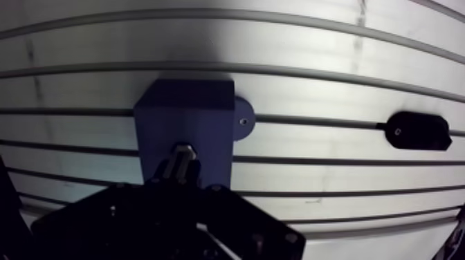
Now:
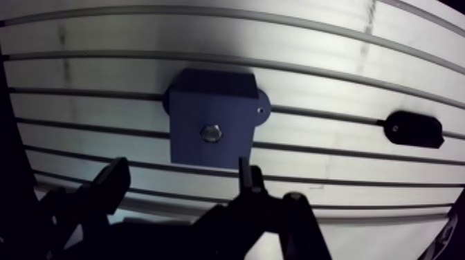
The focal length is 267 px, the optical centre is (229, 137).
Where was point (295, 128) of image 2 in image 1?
[286, 139]
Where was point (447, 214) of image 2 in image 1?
[456, 217]
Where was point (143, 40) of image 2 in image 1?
[111, 51]
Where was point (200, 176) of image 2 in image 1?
hidden
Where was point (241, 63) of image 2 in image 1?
[218, 70]
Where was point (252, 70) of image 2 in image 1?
[232, 76]
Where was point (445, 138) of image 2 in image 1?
[453, 138]
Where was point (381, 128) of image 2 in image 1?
[382, 132]
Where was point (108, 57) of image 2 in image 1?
[78, 72]
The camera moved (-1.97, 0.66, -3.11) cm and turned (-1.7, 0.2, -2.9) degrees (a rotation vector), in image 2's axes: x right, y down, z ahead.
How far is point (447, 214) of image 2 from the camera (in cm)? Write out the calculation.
Same point in image 1: (456, 217)
Lens distortion: too large to triangulate
Depth: about 39.4 cm
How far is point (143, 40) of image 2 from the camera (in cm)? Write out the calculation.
Same point in image 1: (111, 51)
Lens distortion: too large to triangulate
Depth: about 25.7 cm
